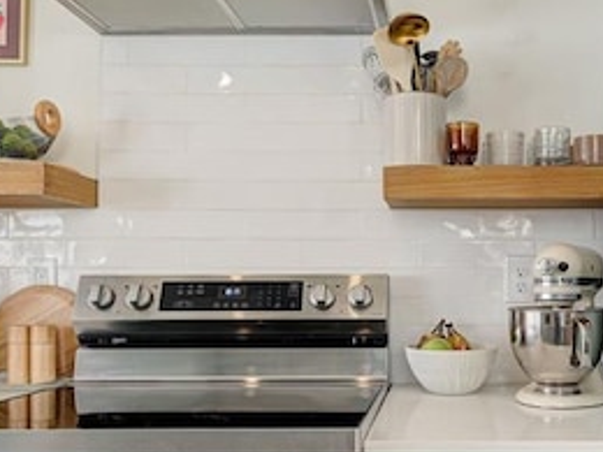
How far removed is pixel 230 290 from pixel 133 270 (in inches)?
12.1

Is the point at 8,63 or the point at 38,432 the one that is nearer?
the point at 38,432

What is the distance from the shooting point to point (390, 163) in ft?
6.47

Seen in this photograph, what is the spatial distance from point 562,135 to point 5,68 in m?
1.48

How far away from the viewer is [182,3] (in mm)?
2018

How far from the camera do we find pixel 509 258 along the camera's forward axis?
207 centimetres

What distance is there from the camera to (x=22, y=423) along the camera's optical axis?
154 cm

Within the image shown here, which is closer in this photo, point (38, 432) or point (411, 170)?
point (38, 432)

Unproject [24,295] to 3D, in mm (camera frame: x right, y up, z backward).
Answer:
(-714, -191, -2283)

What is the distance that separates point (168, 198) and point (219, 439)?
990 millimetres

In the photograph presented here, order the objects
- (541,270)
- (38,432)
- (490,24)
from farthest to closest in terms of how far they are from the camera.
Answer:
(490,24) > (541,270) > (38,432)

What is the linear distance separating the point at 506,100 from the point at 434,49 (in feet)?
0.77

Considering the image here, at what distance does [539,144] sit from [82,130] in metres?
1.21

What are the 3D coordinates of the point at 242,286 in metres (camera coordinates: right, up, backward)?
(-0.14, -0.16, -2.10)

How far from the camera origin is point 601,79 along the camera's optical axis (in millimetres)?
2057

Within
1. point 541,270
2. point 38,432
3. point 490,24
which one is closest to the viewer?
point 38,432

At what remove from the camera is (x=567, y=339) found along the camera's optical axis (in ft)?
5.38

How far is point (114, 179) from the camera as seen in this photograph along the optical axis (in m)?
2.28

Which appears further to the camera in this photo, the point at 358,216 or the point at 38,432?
the point at 358,216

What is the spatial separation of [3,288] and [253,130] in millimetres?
787

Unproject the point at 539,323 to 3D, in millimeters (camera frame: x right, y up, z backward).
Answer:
(509, -208, -1656)

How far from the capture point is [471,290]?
209cm

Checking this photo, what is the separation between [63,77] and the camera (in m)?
2.33
